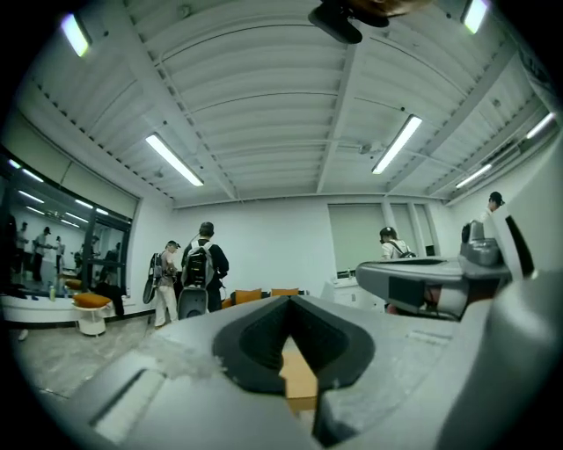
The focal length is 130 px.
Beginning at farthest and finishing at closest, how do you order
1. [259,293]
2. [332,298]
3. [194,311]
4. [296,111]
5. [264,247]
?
[264,247]
[259,293]
[332,298]
[296,111]
[194,311]

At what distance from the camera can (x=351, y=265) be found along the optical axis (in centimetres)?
255.0

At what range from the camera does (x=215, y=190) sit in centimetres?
278.5

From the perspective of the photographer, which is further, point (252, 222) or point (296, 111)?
point (252, 222)

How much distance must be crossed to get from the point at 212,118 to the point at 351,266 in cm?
337.6

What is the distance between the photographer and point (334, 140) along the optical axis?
4.728ft

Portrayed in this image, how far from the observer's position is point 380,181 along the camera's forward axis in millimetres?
2558

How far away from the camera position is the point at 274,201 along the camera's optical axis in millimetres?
2926

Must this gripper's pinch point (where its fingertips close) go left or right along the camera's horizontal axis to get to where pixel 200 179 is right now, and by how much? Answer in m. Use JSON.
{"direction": "left", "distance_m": 1.377}

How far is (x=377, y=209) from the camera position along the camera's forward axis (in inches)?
113.59

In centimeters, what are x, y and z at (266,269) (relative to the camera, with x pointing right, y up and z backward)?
(-35.6, -80.4, -253.7)

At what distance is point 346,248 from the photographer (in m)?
2.65

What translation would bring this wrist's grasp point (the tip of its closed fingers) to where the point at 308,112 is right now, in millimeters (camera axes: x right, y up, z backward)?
(266, 1422, -1152)

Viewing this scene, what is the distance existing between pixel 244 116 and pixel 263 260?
237.5cm

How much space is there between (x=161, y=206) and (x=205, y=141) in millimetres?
2309

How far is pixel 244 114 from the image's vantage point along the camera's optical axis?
1.24m

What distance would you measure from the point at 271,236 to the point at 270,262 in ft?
1.70

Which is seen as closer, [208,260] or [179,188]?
[208,260]

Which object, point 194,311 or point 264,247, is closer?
point 194,311

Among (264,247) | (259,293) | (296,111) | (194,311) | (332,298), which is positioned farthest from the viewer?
(264,247)

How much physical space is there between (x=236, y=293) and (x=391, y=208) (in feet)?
13.17

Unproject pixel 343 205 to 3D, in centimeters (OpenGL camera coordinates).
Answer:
(136.0, 54.8, -292.5)

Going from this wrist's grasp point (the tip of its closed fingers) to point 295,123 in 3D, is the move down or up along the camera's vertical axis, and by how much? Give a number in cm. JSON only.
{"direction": "up", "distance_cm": 137.5}

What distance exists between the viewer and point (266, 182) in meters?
2.63

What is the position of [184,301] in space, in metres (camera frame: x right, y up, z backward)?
(-1.017, -0.741, -1.051)

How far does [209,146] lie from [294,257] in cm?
239.3

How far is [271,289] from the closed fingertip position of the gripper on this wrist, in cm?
254.1
